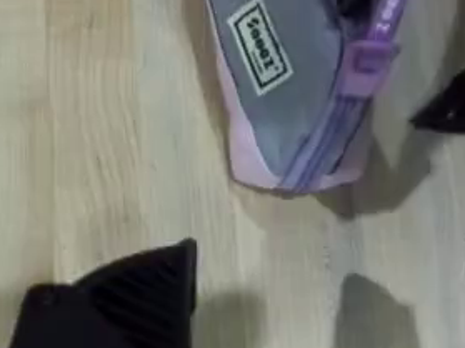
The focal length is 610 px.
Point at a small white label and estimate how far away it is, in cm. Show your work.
Location: (260, 47)
Endpoints: (243, 7), (276, 86)
Apparent size = sqrt((276 - 243)**2 + (86 - 7)**2) = 86 px
True size ~ 4.0 cm
Depth = focal length * true size / apparent size = 610 * 4.0 / 86 = 28.4 cm
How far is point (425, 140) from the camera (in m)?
0.34
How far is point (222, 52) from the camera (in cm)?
29.7
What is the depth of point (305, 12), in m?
0.25
